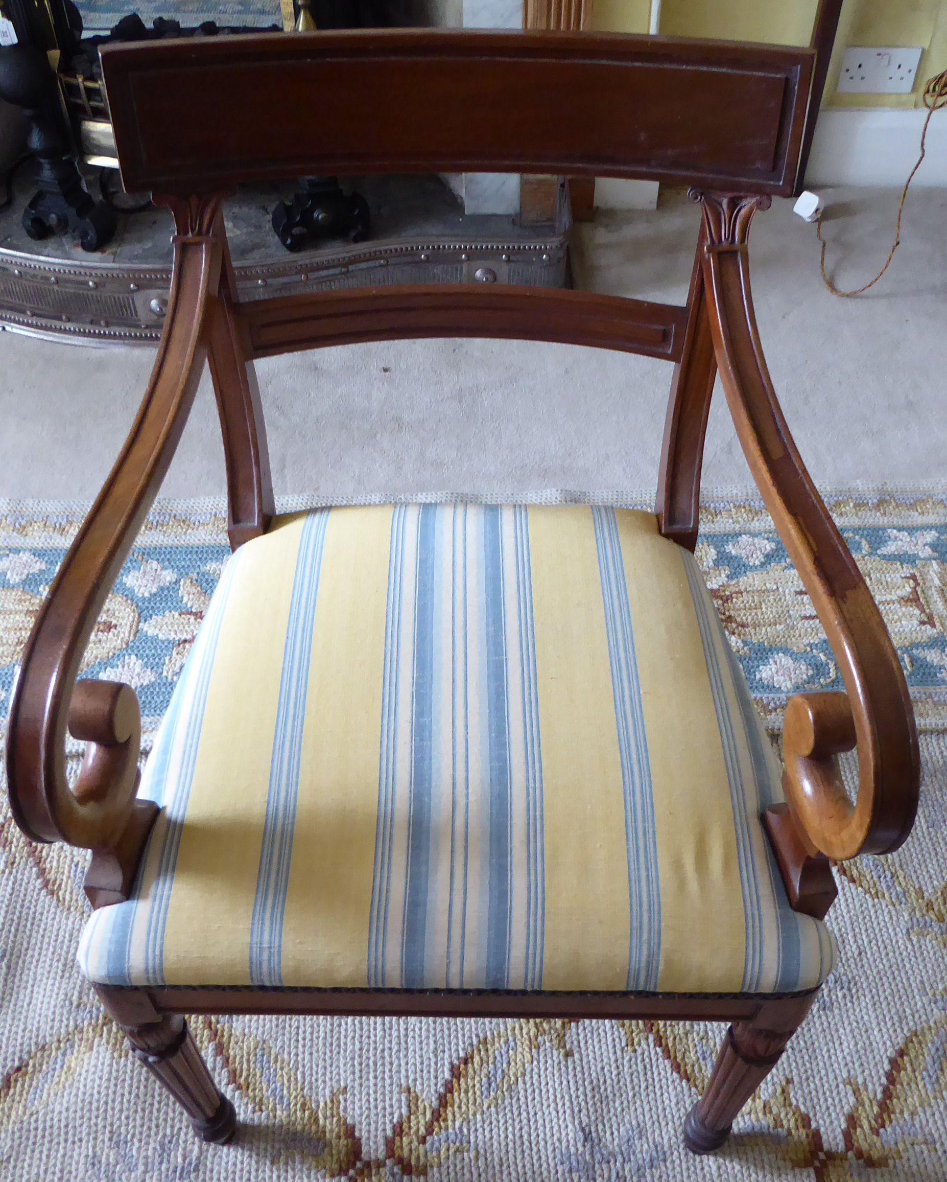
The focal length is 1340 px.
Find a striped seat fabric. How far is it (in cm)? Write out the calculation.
Position in the image: (463, 769)
Edges: (144, 775), (776, 769)
Apparent size = √((776 − 144)² + (775 − 769)²) = 632 px
Physical size ≈ 44.8 cm
Distance from the camera = focal length × physical size ÷ apparent size = 1340 × 44.8 ÷ 632 = 95.0 cm
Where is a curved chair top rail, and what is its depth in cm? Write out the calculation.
Position in the image: (456, 107)
Edges: (114, 107), (804, 107)
Apparent size = 804 − 114 = 690 px
Physical size ≈ 51.4 cm
Distance from the camera = focal length × physical size ÷ apparent size = 1340 × 51.4 ÷ 690 = 99.8 cm
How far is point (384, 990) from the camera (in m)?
0.91
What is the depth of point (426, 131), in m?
1.03
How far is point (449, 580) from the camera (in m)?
1.08
